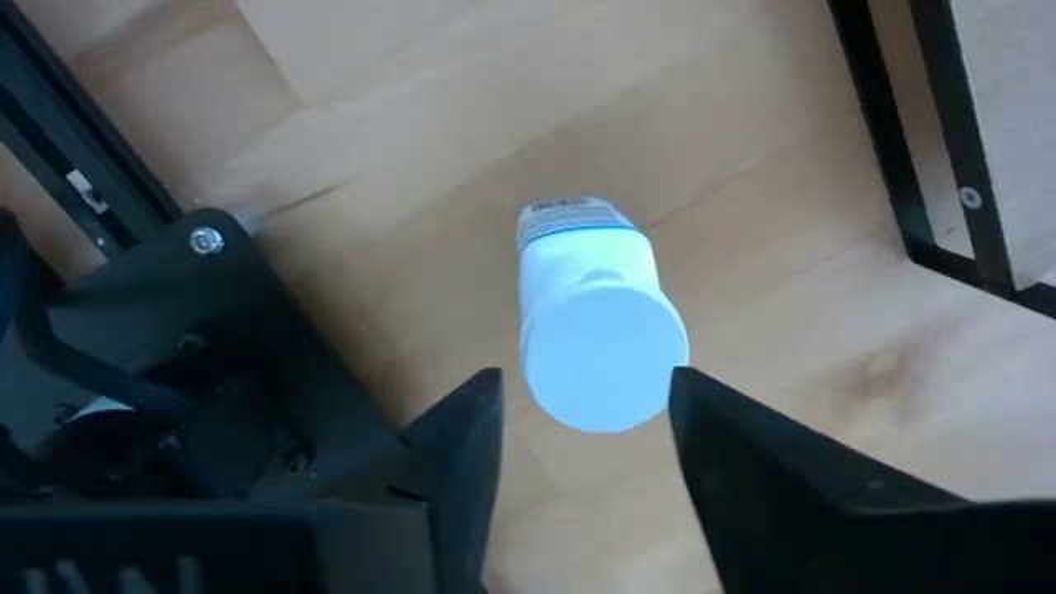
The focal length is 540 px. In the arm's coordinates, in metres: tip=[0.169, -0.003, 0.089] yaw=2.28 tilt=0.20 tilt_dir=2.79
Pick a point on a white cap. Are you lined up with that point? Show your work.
White cap: pixel (603, 340)
Going straight down, the gripper lands at: (564, 367)
Gap right in the image ≈ 0.009 m
Gap up in the image ≈ 0.007 m
Image right, in the arm's axes = (cos(yaw), sin(yaw)) = (cos(2.28), sin(2.28)) = (-0.651, 0.759)
Image up, in the arm's axes = (-sin(yaw), cos(yaw)) = (-0.759, -0.651)
Move = gap right · image right + gap up · image up = 0.009 · (-0.651, 0.759) + 0.007 · (-0.759, -0.651) = (-0.011, 0.002) m
Goal = tip + move = (0.169, -0.003) + (-0.011, 0.002) = (0.158, -0.001) m
Distance to move = √((-0.011)² + 0.002²) = 0.011 m
Lined up (within 0.02 m)? 0.011 < 0.02, so yes
